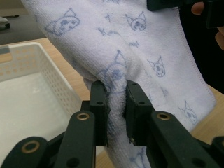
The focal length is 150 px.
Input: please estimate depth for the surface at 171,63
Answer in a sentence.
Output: The distance from the camera to the surface at 171,63 is 19.1 cm.
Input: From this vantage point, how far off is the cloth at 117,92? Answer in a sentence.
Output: In this image, the depth of the cloth at 117,92 is roughly 9.4 cm.
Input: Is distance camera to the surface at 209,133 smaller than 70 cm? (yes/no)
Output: Yes
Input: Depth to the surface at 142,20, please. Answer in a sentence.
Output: From the lens, the surface at 142,20 is about 17.9 cm away.
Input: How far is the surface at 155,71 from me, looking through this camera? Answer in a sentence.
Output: Looking through the camera, the surface at 155,71 is about 17.5 cm away.
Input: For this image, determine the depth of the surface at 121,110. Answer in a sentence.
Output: The surface at 121,110 lies at roughly 9.4 cm from the camera.
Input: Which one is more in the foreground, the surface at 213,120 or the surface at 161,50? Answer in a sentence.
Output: Of the surface at 213,120 and the surface at 161,50, the lower depth value goes to the surface at 161,50.
